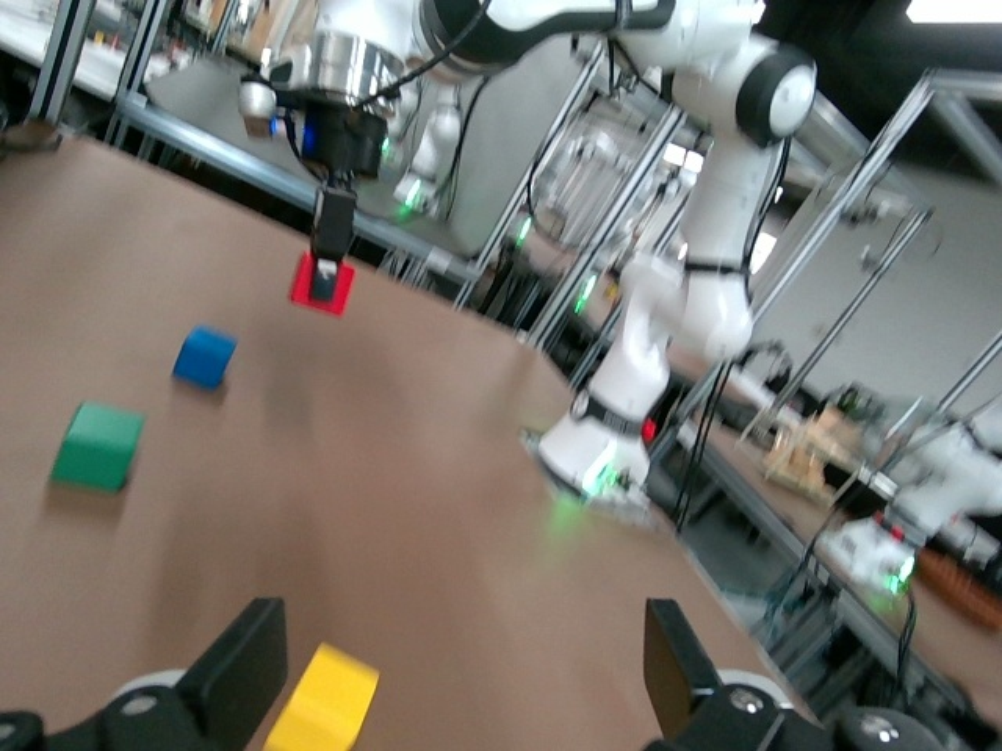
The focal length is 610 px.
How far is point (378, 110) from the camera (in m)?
0.564
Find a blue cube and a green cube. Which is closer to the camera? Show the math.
Blue cube: at (207, 351), depth: about 69.6 cm
Green cube: at (102, 437), depth: about 49.3 cm
Comparison: 49.3 < 69.6
Closer to the camera: green cube
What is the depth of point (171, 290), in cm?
88.3
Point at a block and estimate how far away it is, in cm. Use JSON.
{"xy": [321, 718], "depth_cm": 39.4}
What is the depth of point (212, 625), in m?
0.461
